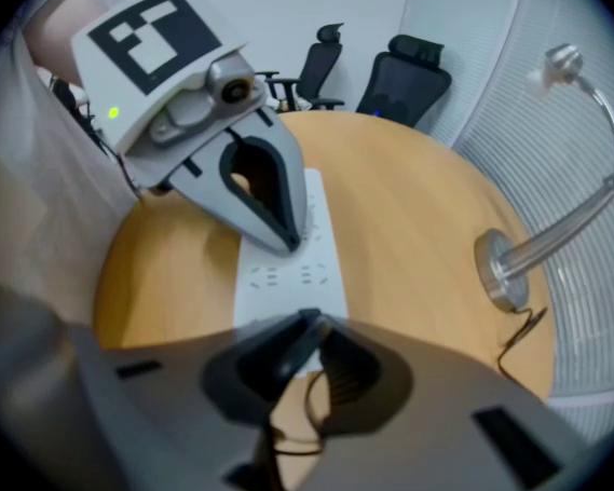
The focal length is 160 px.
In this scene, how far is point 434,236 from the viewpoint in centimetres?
20.5

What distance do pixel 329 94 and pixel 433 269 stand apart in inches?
76.64

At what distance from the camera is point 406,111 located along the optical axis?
67.0cm

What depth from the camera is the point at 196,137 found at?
7.8cm

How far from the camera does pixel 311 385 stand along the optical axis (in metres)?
0.118

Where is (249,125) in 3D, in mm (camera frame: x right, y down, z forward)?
(-42, -86, 97)

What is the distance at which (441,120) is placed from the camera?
23.15 inches

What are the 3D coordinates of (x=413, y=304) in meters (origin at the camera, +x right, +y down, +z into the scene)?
(0.119, 0.068, 0.158)

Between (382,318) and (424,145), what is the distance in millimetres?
518

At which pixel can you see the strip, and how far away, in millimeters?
(282, 278), 136 millimeters

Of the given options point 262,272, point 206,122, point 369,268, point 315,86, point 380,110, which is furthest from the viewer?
point 315,86

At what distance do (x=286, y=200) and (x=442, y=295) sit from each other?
0.704ft

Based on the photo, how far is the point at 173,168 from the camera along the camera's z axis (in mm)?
76

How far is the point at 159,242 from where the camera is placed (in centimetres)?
17.4

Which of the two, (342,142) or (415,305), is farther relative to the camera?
(342,142)

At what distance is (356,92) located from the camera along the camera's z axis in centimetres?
122.9

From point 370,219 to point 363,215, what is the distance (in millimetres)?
12

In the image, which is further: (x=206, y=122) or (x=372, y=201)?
(x=372, y=201)
